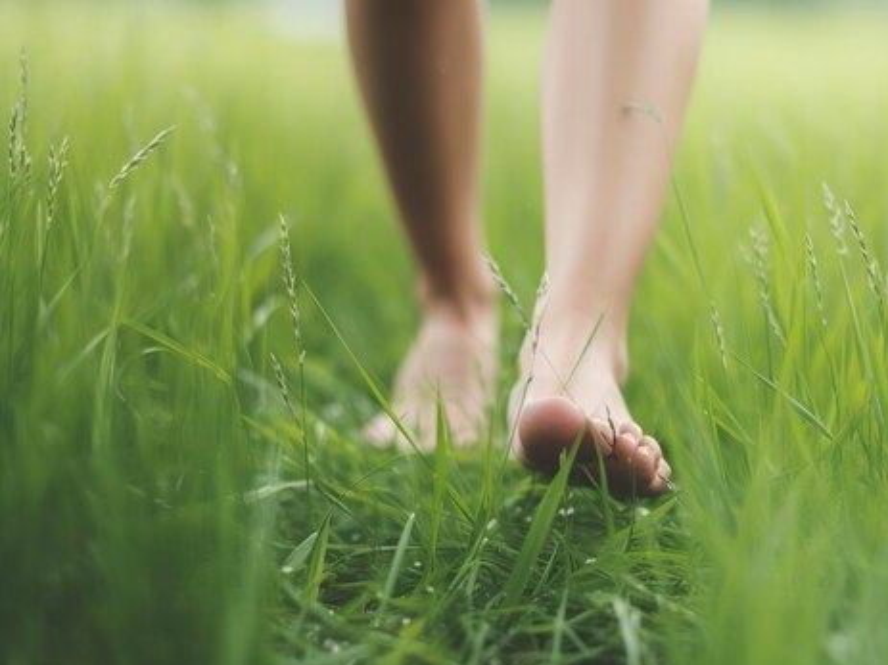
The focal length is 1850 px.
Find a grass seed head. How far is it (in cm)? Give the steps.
Position in the image: (290, 288)
Endpoints: (280, 215), (302, 365)
Size in the image = √((302 − 280)² + (365 − 215)²) = 152 px
Real size ≈ 8.5 cm
Depth = focal length × real size / size in the image = 1850 × 8.5 / 152 = 103.5 cm
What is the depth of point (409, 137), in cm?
149.6
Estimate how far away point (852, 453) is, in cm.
109.6
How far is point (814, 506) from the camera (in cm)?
104.5
